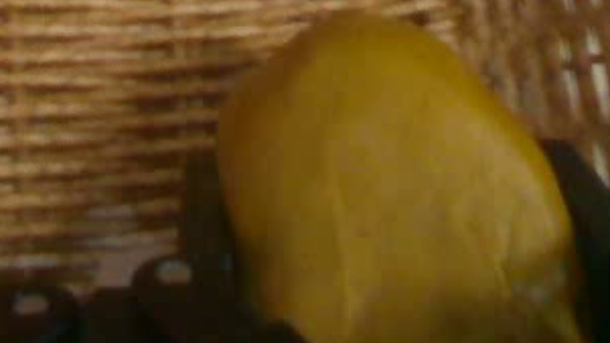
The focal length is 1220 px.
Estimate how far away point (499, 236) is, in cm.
15.3
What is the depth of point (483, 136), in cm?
16.2
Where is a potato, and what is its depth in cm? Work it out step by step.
Pixel: (394, 203)
Edge pixels: (240, 246), (557, 186)
Span in pixels = √((557 − 240)² + (246 − 186)²) = 323 px
Physical span ≈ 4.1 cm
Distance = focal length × physical span / span in pixels = 1220 × 4.1 / 323 = 15.5 cm
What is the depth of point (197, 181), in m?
0.175
